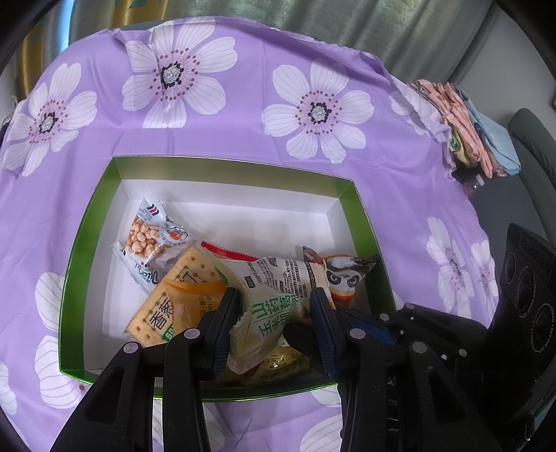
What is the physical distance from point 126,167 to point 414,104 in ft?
1.85

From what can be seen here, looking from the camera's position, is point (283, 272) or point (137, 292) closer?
point (283, 272)

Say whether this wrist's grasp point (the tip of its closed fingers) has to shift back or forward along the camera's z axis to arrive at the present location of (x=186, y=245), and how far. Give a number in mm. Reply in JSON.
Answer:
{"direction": "forward", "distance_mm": 34}

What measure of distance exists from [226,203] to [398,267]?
253 millimetres

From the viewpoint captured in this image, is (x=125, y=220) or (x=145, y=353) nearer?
(x=145, y=353)

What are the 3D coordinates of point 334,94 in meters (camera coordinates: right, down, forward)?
(0.118, -0.289, 0.352)

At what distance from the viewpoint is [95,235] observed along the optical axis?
0.14 meters

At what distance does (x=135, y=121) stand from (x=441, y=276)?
63.3cm

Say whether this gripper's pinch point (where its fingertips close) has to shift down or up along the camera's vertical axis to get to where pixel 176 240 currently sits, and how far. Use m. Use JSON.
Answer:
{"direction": "up", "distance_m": 0.032}

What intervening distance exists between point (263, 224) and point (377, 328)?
0.17 m

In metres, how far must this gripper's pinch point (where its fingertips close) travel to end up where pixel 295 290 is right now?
0.02

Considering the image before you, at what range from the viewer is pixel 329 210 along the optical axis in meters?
0.28

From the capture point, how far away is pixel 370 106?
0.36m

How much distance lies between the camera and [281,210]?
10.44 inches

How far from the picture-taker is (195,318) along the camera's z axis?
121mm

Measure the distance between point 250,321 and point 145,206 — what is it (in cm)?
14.4

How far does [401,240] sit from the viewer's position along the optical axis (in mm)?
304

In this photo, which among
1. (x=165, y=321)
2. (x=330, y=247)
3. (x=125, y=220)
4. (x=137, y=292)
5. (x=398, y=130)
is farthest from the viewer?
(x=398, y=130)

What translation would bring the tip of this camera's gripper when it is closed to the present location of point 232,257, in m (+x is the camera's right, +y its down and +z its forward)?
(-0.042, -0.015, 0.077)

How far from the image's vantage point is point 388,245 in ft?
0.94

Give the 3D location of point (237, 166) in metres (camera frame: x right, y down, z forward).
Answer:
(-0.037, -0.069, 0.198)

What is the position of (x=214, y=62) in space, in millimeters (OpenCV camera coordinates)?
(-106, -303, 266)

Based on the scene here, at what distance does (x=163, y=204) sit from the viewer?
0.724 ft

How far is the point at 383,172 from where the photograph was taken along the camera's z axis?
1.282ft

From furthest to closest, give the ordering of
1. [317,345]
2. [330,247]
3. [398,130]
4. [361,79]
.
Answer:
[398,130], [361,79], [330,247], [317,345]

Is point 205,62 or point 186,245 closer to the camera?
point 186,245

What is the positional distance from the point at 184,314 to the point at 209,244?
94 millimetres
